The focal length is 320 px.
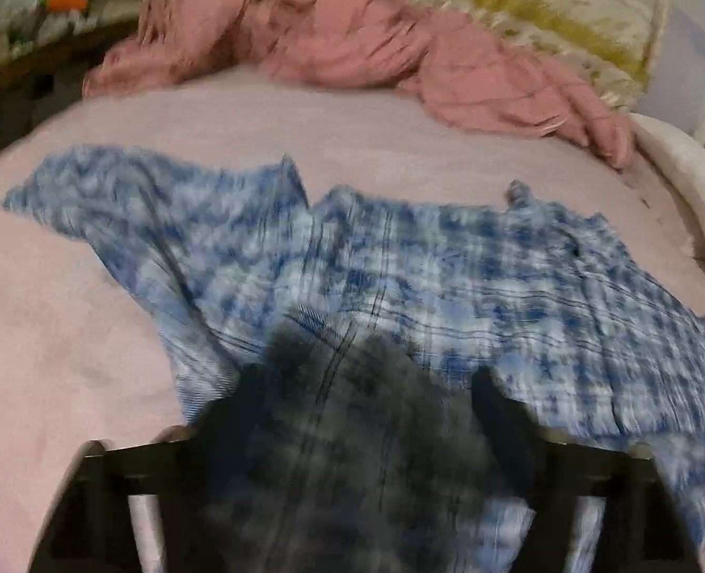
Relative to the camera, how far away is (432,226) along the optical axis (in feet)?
0.933

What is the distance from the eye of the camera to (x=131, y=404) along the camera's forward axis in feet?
0.454

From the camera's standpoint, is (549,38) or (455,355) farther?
(549,38)

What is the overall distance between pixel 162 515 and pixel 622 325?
375 mm

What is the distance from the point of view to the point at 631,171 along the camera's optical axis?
0.698 m

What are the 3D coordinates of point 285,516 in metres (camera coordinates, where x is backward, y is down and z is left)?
(-0.110, 0.097, 0.029)

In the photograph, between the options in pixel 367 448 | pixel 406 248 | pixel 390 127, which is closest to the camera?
pixel 367 448

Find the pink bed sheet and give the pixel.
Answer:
(50, 327)

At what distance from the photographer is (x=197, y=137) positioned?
0.368m

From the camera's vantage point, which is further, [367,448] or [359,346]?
[359,346]

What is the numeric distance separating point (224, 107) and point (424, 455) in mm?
559

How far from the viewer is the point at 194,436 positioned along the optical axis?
0.069 metres

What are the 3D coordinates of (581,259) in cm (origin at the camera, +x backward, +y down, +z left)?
(-31.1, -3.2, -26.7)

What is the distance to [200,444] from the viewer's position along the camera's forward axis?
0.068 metres

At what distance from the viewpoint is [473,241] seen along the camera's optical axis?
0.286 metres

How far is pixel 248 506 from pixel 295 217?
18.9 cm

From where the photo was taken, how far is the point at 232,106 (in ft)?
1.530

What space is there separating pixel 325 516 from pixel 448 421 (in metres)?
0.081
